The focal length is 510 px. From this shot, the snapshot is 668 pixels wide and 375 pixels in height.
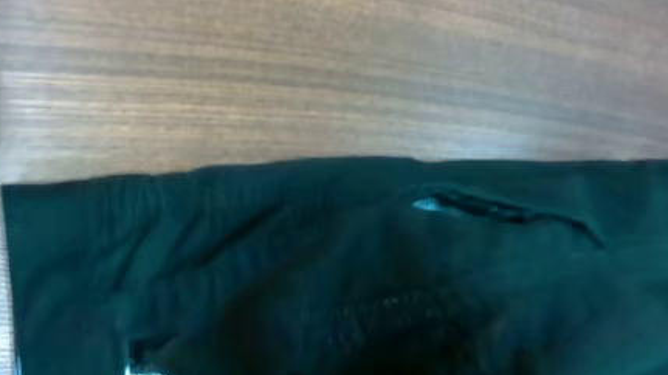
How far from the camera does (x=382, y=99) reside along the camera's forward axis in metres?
0.324

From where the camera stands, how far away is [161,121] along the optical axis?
0.852ft

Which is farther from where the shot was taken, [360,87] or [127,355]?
[360,87]

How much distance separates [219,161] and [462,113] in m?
0.172

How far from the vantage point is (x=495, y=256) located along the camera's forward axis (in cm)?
32.0

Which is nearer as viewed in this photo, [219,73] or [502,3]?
[219,73]

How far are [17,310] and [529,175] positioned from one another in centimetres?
32.3

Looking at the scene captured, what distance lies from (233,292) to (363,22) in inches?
7.29

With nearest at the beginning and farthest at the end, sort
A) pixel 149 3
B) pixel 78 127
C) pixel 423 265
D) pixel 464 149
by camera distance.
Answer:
pixel 78 127
pixel 149 3
pixel 423 265
pixel 464 149

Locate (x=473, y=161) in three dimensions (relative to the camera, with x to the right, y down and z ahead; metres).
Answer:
(0.091, -0.017, 0.348)

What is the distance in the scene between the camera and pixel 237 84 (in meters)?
0.281

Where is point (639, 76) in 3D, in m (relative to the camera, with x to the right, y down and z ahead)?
(0.244, -0.089, 0.440)

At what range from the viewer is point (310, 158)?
0.296 m

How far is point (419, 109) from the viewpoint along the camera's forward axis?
0.336 m

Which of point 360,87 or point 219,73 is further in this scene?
point 360,87

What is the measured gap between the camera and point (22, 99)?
9.04 inches

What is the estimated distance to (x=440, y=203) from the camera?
1.046 ft

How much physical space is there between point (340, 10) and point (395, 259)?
0.511 ft

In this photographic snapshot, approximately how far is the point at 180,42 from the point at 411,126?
0.151 m

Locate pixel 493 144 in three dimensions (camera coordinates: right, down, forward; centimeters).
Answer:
(10.8, -2.9, 36.2)

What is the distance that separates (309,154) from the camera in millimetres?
297

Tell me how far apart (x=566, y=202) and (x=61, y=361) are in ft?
1.069

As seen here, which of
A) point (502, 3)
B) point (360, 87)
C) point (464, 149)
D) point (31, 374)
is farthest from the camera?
point (502, 3)
